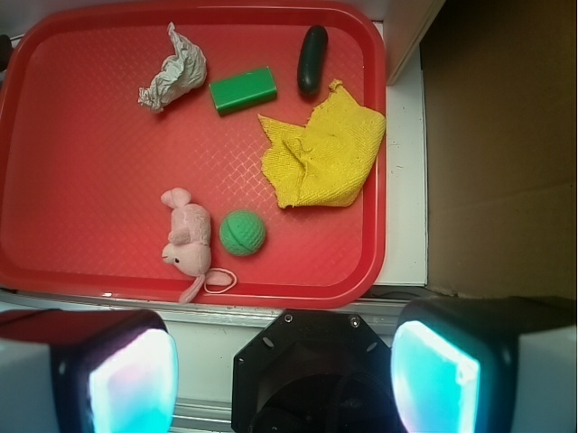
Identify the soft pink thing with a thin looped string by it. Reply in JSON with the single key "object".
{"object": "stuffed toy animal"}
How far is the pink plush bunny seen at (187, 240) from me, looking through this camera? Measure in centimetres. Digits only.
24
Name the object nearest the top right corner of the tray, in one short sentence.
It is a dark green toy that looks like a cucumber or pickle.
Less than 20 cm from the camera: is that where the crumpled white paper seen at (174, 78) is?
No
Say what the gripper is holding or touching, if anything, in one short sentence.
The gripper isn't holding or touching anything.
